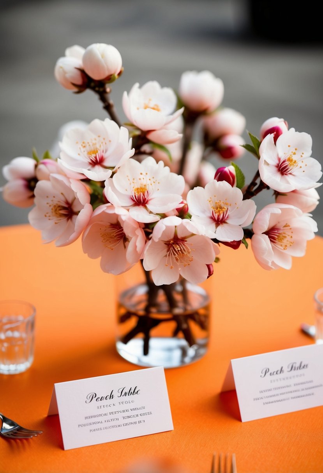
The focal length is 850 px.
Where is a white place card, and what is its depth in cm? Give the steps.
Location: (112, 407)
Endpoints: (48, 415), (167, 398)
Size in the image = sqrt((167 - 48)**2 + (415 - 398)**2) = 120 px
True size ~ 9.4 cm
Distance = focal length * true size / size in the image = 850 * 9.4 / 120 = 66.6 cm
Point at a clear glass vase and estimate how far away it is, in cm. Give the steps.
Location: (162, 323)
Endpoints: (118, 329), (209, 317)
Size in the image = sqrt((209 - 118)**2 + (329 - 317)**2) = 92 px
True size ~ 8.0 cm
Distance = focal length * true size / size in the image = 850 * 8.0 / 92 = 73.9 cm
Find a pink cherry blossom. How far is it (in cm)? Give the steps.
Location: (144, 189)
Endpoints: (105, 186), (182, 191)
Size in the image = sqrt((182 - 105)**2 + (191 - 186)**2) = 77 px
True size ~ 5.7 cm
Distance = focal length * true size / size in the image = 850 * 5.7 / 77 = 62.9 cm
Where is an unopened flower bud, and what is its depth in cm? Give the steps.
Location: (200, 91)
Endpoints: (180, 81), (221, 100)
Size in the image = sqrt((221 - 180)**2 + (100 - 81)**2) = 45 px
True size ~ 4.2 cm
Distance = focal length * true size / size in the image = 850 * 4.2 / 45 = 79.3 cm
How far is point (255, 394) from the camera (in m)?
0.681
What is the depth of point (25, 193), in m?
0.686
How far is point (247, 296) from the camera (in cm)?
86.5
